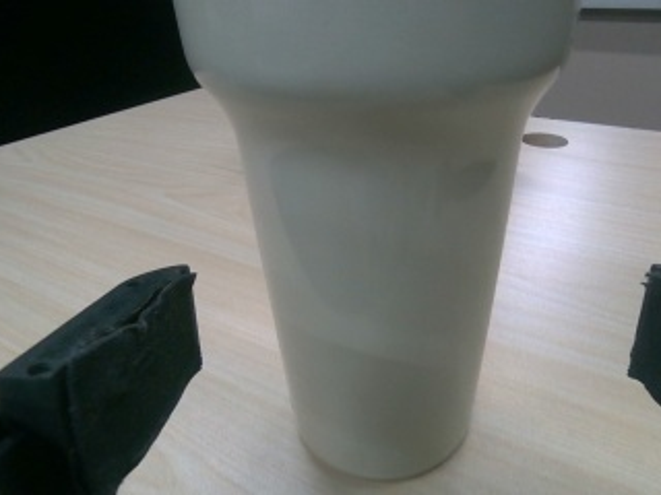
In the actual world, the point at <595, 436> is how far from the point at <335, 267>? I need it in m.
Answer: 0.141 m
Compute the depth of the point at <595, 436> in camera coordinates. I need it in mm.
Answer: 172 mm
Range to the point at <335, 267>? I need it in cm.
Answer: 11.1 cm
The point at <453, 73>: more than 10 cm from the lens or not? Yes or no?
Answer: no
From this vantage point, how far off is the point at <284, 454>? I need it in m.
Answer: 0.178 m
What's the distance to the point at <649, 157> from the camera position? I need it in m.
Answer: 0.411 m
